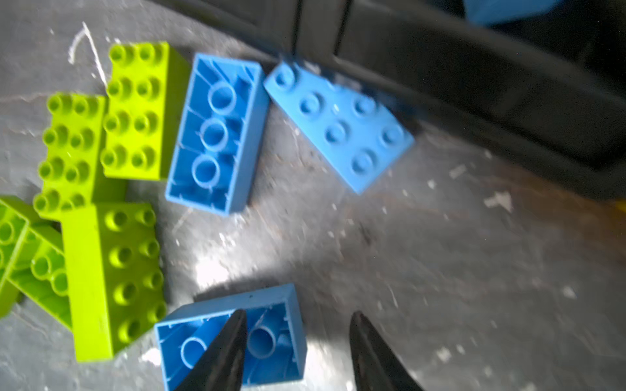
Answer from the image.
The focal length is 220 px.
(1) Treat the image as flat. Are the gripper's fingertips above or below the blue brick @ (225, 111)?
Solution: Below.
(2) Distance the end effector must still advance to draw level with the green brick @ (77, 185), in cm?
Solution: 4.1cm.
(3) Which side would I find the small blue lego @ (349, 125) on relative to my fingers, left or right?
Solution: Right.
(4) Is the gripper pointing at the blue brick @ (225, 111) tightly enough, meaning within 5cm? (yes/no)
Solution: No.
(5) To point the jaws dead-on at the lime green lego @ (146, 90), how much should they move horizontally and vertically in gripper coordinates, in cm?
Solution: 7.3cm to the left / 8.2cm up.
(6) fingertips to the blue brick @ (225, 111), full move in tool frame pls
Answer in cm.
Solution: 3.2cm to the left / 7.5cm up / 4.3cm forward.
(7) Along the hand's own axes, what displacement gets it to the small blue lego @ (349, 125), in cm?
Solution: 2.3cm to the right / 7.0cm up / 3.4cm forward.
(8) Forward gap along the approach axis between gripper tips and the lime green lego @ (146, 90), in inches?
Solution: 2.2in.
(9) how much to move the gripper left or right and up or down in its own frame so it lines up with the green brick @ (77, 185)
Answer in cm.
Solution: 11.2cm to the left / 4.2cm up.
